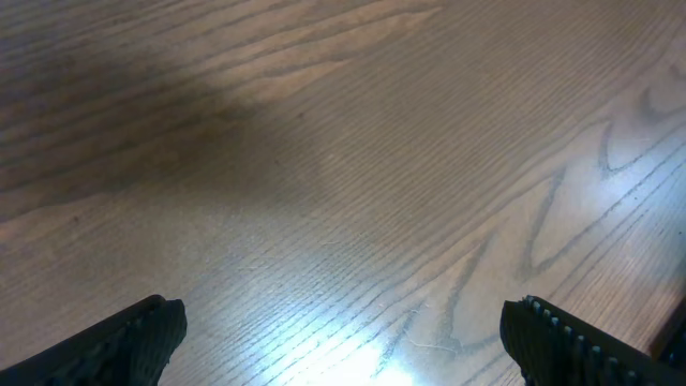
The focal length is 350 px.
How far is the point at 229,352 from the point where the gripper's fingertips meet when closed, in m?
0.155

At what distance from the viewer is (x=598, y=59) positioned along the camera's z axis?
357 mm

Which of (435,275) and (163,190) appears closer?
(163,190)

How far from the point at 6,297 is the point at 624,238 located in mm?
481

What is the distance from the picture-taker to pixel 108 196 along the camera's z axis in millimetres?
205

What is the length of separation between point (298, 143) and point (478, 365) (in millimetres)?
220

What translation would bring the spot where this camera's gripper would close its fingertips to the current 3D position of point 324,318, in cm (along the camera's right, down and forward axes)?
(-1.4, 5.2, 14.2)

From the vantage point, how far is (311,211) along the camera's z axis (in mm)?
243

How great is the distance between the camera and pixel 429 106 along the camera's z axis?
284mm

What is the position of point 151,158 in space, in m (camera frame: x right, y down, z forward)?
(-0.121, -0.022, 0.215)

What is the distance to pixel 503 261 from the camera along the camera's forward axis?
11.42 inches

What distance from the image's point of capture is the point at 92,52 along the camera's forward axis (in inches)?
8.33

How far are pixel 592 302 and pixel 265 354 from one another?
0.293 meters

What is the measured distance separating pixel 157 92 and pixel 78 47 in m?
0.050

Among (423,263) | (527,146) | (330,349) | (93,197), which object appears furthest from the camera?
(527,146)

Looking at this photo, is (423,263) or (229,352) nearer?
(229,352)

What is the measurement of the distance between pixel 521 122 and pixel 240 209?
0.255m

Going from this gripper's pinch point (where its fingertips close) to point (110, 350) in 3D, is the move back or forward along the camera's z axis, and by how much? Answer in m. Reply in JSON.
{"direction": "back", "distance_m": 0.027}

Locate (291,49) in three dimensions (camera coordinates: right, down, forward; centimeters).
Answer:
(-4.0, -10.5, 25.2)

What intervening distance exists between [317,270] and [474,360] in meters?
0.146

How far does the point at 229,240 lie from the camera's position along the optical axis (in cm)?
22.4

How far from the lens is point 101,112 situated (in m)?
0.209

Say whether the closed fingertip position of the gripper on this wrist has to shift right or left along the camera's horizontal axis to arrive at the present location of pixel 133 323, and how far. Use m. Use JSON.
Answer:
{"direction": "left", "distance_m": 0.046}

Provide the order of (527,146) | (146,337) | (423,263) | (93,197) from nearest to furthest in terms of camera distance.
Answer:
(146,337)
(93,197)
(423,263)
(527,146)

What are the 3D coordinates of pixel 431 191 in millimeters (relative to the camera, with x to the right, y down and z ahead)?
(68, -2, 276)

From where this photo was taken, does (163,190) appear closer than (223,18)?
Yes

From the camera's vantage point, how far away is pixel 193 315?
0.697 ft
